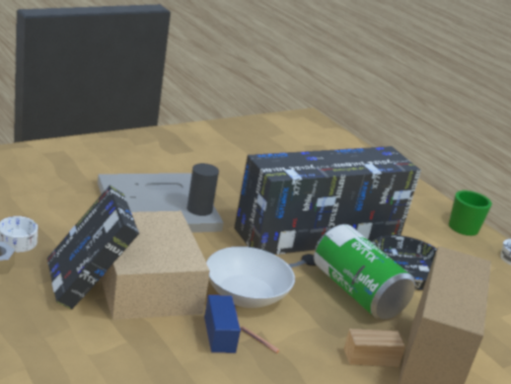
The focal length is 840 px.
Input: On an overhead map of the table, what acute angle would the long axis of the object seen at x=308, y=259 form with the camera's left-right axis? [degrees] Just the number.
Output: 38
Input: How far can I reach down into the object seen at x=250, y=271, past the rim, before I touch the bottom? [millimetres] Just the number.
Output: 28
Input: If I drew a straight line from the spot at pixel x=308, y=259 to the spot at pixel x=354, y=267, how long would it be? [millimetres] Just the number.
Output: 103
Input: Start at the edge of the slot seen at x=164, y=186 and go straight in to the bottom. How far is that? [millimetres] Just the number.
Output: 3
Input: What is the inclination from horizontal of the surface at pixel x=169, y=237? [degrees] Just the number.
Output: 0
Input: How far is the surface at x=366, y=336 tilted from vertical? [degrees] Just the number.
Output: 90
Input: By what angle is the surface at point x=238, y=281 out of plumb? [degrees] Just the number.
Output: 90
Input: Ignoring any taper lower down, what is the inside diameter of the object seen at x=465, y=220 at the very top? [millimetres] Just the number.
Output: 44
